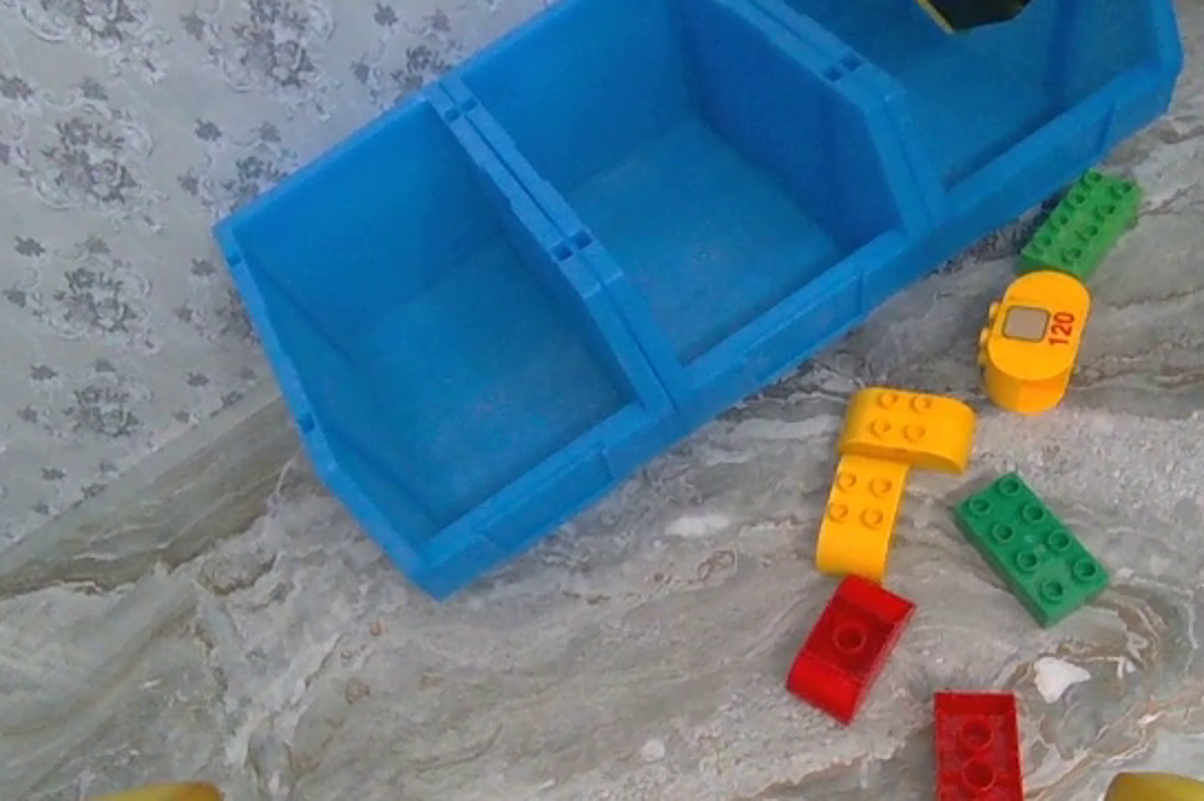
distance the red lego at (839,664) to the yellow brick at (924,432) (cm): 11.9
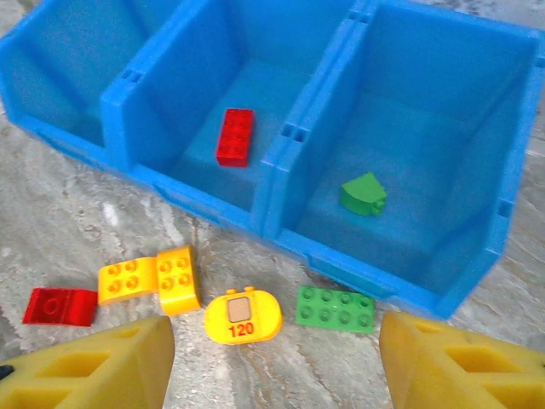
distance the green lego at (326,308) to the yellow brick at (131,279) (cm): 17.8
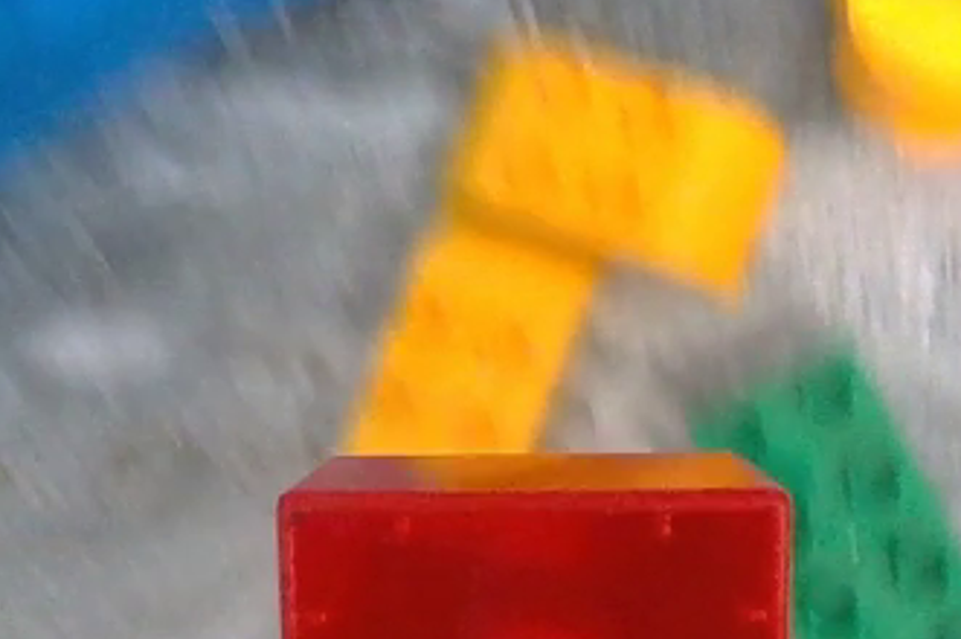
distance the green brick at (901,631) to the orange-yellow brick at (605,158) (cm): 9.6
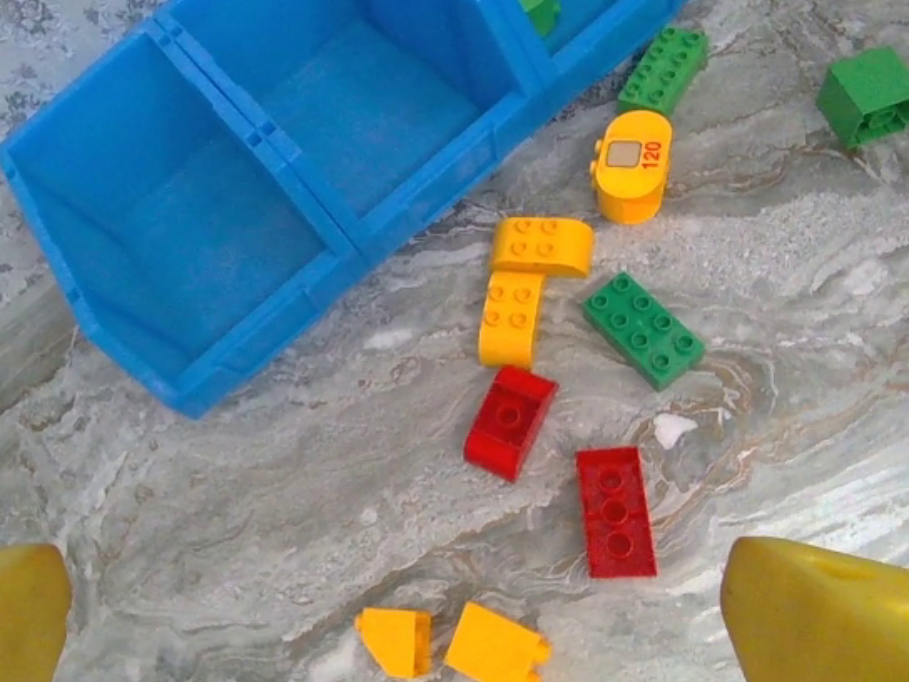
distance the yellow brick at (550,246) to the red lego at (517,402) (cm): 10.0
